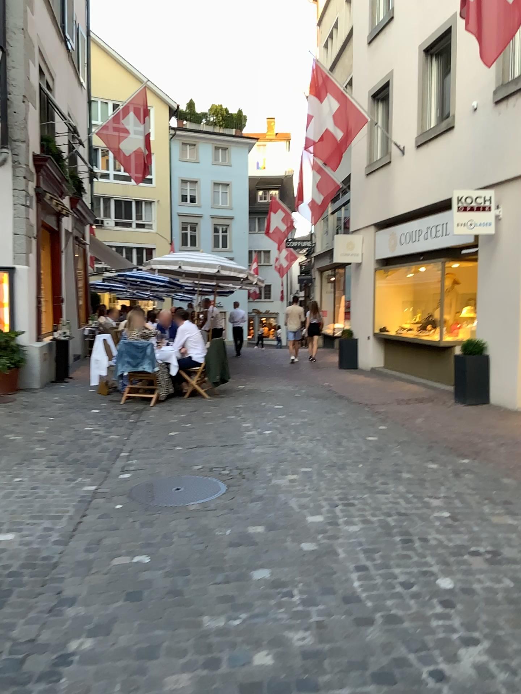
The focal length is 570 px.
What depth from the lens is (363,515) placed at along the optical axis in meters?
3.76

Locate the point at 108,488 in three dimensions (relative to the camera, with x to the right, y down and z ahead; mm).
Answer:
(-1114, 1099, 4246)

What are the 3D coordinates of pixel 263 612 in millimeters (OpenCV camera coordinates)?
(17, 1219, 2562)

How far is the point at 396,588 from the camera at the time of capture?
2787 millimetres

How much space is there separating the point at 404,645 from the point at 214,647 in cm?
77

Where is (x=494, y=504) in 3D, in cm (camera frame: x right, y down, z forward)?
(165, 116, 405)

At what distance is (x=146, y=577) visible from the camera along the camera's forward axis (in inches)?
114

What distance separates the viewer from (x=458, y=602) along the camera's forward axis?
8.74 feet

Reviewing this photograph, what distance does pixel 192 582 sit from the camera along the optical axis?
2840 mm

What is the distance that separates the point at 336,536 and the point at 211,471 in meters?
1.52

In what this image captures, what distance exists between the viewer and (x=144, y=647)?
2312mm

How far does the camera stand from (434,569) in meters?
3.00

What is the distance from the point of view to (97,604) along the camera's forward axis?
8.69 feet

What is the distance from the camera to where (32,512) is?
3.75 m

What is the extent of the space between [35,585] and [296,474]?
2.26m
